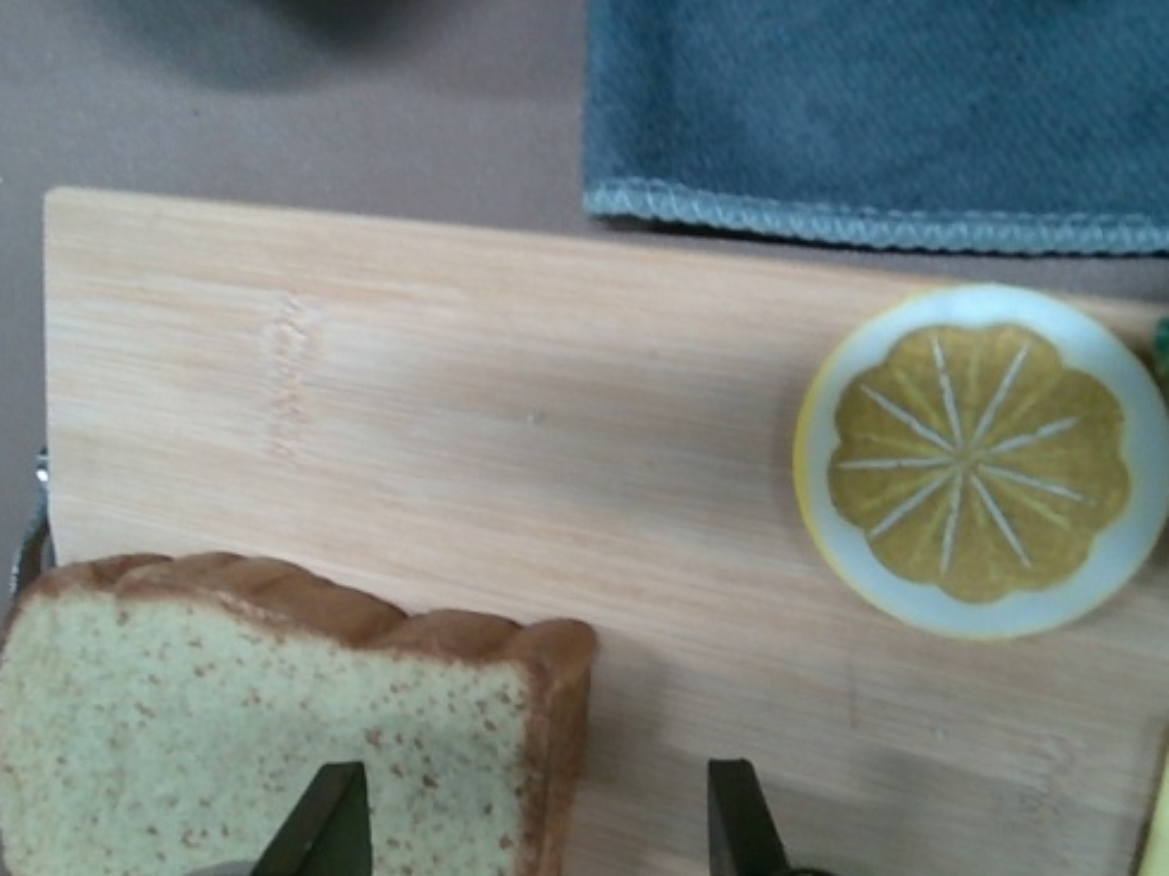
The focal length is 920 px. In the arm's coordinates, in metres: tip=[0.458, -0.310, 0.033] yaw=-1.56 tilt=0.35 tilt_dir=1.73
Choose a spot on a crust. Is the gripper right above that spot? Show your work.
Crust: pixel (558, 793)
Where the gripper would land: (560, 769)
Offset right in the picture: about -0.003 m
Offset up in the picture: about -0.008 m
Picture right, in the arm's axes = (cos(yaw), sin(yaw)) = (cos(-1.56), sin(-1.56)) = (0.011, -1.000)
Picture up, in the arm's axes = (-sin(yaw), cos(yaw)) = (1.000, 0.011)
Move = offset right * picture right + offset up * picture up = -0.003 * (0.011, -1.000) + (-0.008) * (1.000, 0.011) = (-0.008, 0.003) m
Goal = tip + move = (0.458, -0.310) + (-0.008, 0.003) = (0.450, -0.307) m
Distance to move = sqrt((-0.008)^2 + 0.003^2) = 0.009 m
Lined up (within 0.02 m)? 0.009 < 0.02, so yes
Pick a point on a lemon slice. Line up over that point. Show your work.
Lemon slice: pixel (984, 460)
Where the gripper would land: (560, 769)
Offset right in the picture: about 0.071 m
Offset up in the picture: about 0.061 m
Picture right, in the arm's axes = (cos(yaw), sin(yaw)) = (cos(-1.56), sin(-1.56)) = (0.011, -1.000)
Picture up, in the arm's axes = (-sin(yaw), cos(yaw)) = (1.000, 0.011)
Move = offset right * picture right + offset up * picture up = 0.071 * (0.011, -1.000) + 0.061 * (1.000, 0.011) = (0.062, -0.070) m
Goal = tip + move = (0.458, -0.310) + (0.062, -0.070) = (0.520, -0.380) m
Distance to move = sqrt(0.062^2 + (-0.070)^2) = 0.094 m
Lined up before moving (within 0.02 m)? 0.094 >= 0.02, so no
